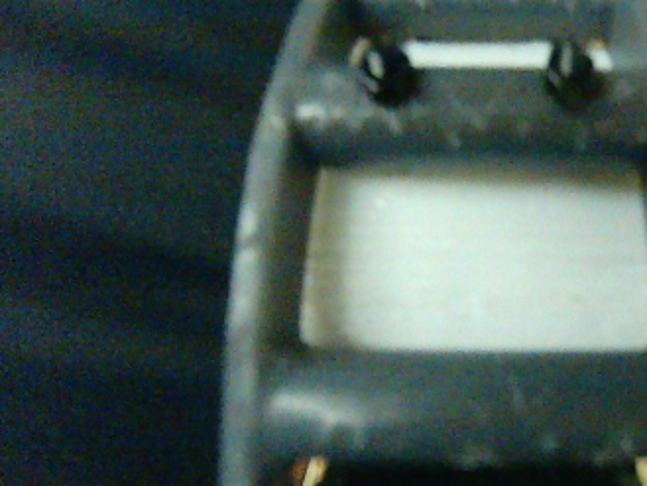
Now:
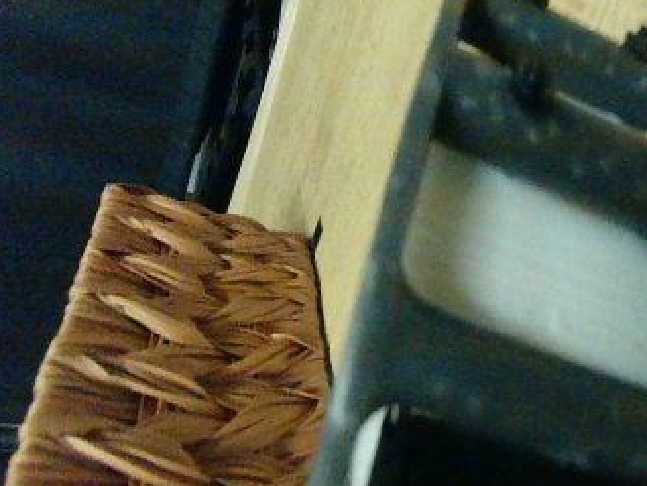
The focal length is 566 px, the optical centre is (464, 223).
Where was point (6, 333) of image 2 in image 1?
out of view
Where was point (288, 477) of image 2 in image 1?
out of view
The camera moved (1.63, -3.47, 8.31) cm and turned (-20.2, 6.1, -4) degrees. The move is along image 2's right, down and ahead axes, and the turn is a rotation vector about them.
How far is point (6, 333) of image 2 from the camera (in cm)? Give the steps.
Same point in image 1: out of view, so can't triangulate
Depth by eye ~ 61.8 cm
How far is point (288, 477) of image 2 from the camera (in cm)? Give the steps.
Same point in image 1: out of view, so can't triangulate
Depth by eye ~ 16.1 cm
